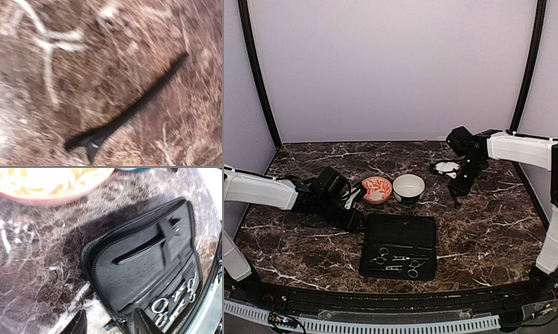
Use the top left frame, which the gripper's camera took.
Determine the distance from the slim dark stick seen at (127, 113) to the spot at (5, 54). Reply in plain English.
Straight line: 99 mm.

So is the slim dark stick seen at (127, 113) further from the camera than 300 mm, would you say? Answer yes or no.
no

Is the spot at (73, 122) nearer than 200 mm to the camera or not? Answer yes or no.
yes

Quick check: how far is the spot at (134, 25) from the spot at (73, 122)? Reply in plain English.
Around 83 mm.

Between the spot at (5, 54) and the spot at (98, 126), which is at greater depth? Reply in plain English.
The more distant is the spot at (98, 126).

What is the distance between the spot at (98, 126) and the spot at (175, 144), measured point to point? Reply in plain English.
Just about 75 mm.

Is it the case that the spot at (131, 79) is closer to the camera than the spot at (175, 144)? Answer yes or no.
yes

